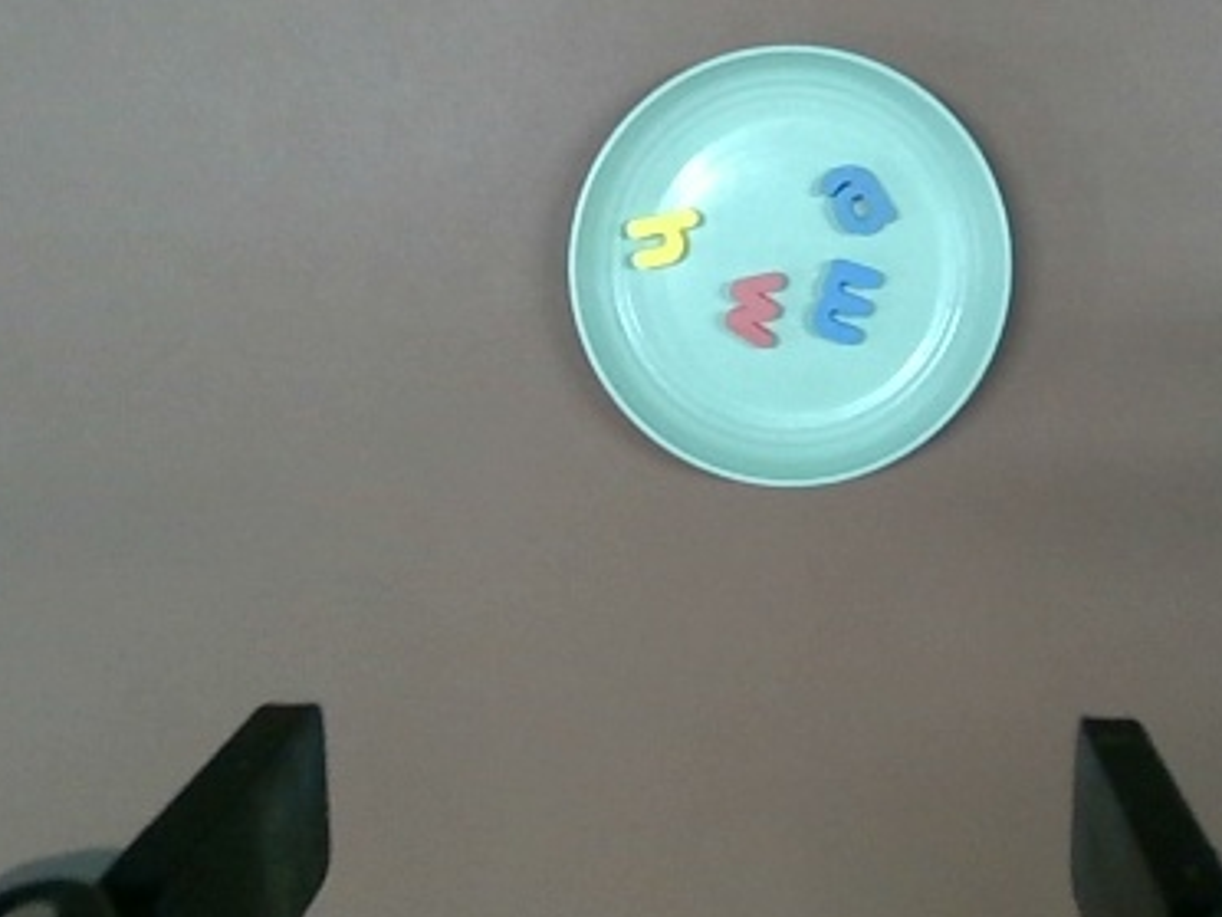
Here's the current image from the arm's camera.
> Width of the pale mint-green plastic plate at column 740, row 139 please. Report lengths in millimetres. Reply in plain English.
The pale mint-green plastic plate at column 740, row 139 measures 200 mm across.
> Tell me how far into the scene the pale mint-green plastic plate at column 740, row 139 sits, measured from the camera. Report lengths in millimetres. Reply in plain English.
The estimated depth of the pale mint-green plastic plate at column 740, row 139 from the camera is 595 mm.
